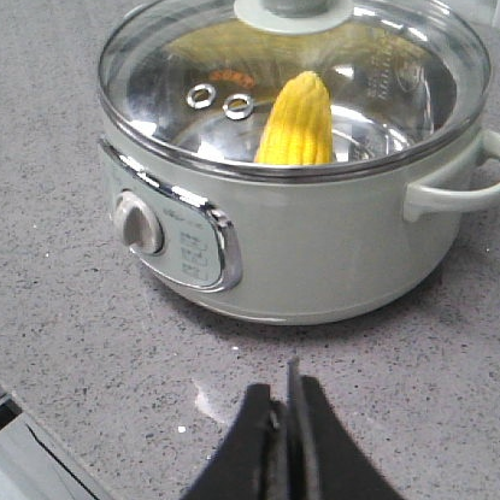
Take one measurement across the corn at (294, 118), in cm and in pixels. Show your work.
Real size ≈ 4.2 cm
Opposite edges: (269, 118), (330, 118)
Size in the image = 330 - 269 = 61 px
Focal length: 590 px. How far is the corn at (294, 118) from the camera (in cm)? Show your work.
Distance = focal length · real size / size in the image = 590 · 4.2 / 61 = 40.6 cm
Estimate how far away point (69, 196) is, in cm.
49.1
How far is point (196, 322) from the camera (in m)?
0.399
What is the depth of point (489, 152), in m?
0.336
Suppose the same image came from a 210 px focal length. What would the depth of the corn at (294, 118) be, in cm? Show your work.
Distance = focal length · real size / size in the image = 210 · 4.2 / 61 = 14.5 cm
